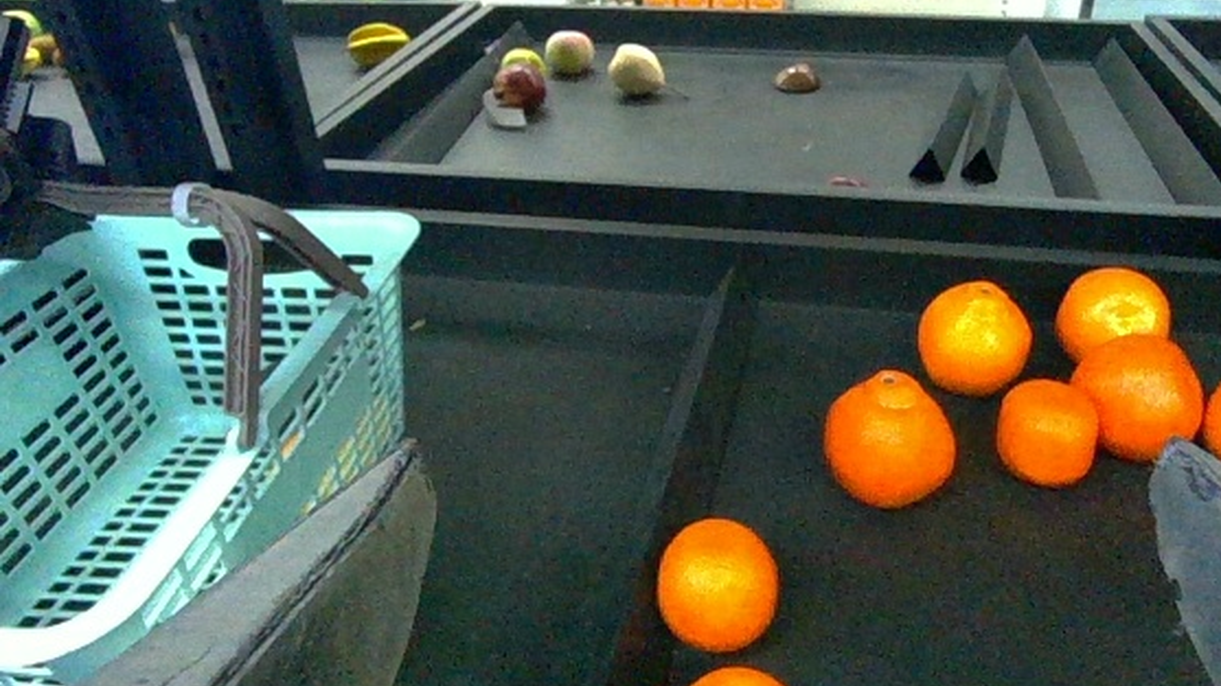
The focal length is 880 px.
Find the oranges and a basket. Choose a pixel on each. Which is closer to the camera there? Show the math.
Oranges: at (888, 437), depth ~ 62.9 cm
Basket: at (132, 391), depth ~ 72.2 cm
Comparison: 62.9 < 72.2
Closer to the camera: oranges
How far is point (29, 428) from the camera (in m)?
0.629
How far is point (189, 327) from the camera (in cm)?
71.4
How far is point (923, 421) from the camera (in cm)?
63.3
